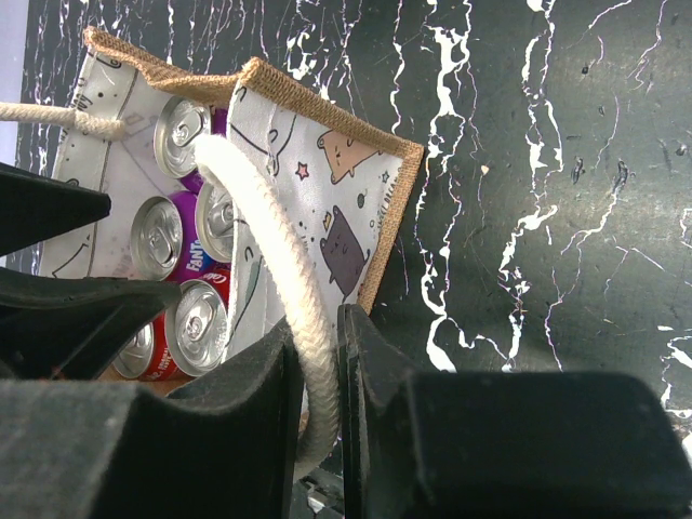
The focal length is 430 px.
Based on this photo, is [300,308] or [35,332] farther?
[35,332]

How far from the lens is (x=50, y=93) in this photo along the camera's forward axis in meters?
0.603

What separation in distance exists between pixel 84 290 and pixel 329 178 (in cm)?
12.6

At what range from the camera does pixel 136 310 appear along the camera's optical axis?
0.205m

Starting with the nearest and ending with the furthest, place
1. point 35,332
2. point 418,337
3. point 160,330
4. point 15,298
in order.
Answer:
1. point 15,298
2. point 35,332
3. point 160,330
4. point 418,337

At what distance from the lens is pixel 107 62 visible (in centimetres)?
23.0

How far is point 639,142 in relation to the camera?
8.78 inches

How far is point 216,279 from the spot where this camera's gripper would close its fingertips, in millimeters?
106

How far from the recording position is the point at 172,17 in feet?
1.485

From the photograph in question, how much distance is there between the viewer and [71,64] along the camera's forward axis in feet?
1.872

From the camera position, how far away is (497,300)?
0.848ft

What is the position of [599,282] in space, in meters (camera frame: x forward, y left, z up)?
(0.230, -0.138, -0.011)

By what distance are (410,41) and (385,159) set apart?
93 millimetres

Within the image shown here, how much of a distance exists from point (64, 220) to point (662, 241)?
0.327 metres

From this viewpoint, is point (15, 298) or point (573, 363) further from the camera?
point (573, 363)

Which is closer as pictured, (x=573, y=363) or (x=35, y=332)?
(x=35, y=332)

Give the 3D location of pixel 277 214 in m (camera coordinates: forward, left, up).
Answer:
(0.103, 0.017, 0.012)

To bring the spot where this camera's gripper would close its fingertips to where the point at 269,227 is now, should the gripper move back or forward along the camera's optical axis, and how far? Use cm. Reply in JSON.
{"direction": "back", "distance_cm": 4.8}

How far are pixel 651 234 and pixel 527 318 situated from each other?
0.077 m

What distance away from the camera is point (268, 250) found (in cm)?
10.2

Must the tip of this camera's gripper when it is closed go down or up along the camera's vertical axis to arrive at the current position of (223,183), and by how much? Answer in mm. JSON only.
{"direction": "up", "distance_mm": 37}

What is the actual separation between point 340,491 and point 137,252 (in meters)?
0.226

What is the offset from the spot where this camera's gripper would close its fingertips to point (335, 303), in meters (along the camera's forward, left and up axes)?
(0.097, -0.002, -0.006)

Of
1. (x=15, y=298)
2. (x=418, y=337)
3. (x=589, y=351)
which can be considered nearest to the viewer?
(x=15, y=298)

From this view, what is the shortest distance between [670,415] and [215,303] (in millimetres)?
217

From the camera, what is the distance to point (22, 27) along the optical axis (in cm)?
65.6

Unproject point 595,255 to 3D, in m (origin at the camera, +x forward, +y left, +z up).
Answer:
(0.232, -0.136, 0.004)
